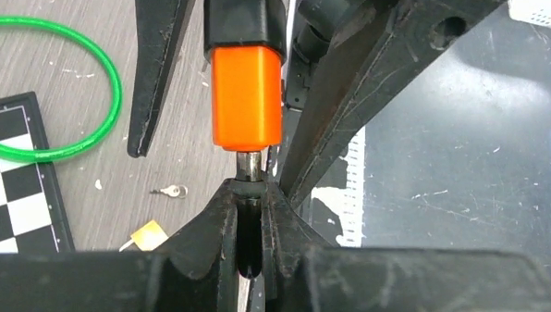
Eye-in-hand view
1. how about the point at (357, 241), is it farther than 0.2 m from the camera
yes
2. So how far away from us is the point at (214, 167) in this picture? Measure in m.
roughly 0.494 m
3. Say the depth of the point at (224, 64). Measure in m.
roughly 0.101 m
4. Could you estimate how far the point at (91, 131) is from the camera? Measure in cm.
roughly 46.9 cm
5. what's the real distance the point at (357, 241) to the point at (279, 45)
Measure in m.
roughly 0.436 m
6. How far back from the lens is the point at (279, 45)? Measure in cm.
roughly 10.4 cm
